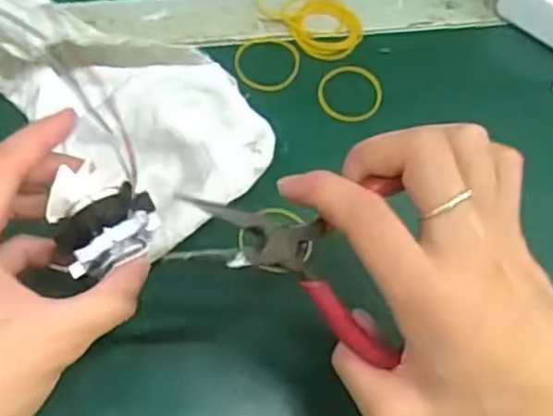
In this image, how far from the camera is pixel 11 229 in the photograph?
300 mm

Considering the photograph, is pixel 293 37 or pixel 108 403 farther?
pixel 293 37

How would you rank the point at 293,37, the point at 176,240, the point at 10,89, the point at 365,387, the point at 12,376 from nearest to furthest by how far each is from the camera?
the point at 12,376, the point at 365,387, the point at 176,240, the point at 10,89, the point at 293,37

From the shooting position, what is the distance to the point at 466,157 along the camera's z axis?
26.5 cm

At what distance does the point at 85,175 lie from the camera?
293 millimetres

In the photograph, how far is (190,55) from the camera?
394 mm

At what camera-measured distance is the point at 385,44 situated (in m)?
0.461

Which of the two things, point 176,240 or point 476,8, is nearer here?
point 176,240

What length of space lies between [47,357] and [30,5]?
0.227 m

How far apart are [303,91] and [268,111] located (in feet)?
0.085

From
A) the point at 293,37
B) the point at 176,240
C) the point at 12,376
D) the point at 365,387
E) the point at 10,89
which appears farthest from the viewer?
the point at 293,37

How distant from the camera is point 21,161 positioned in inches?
10.11

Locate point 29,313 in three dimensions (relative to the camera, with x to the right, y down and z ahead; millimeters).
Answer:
(-96, 41, 248)

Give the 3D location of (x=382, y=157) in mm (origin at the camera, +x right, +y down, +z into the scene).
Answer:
(39, -18, 268)

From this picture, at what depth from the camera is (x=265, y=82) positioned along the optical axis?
42.1 cm

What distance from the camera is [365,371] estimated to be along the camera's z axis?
0.275 meters

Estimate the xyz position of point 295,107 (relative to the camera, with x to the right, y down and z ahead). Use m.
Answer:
(0.010, -0.059, 0.416)

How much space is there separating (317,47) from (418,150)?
0.632 ft

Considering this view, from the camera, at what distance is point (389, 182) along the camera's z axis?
0.895 feet

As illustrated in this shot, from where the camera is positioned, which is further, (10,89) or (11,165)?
(10,89)

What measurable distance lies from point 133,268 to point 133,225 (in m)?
0.019

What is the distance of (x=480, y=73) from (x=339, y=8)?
0.109 metres

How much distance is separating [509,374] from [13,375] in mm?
188
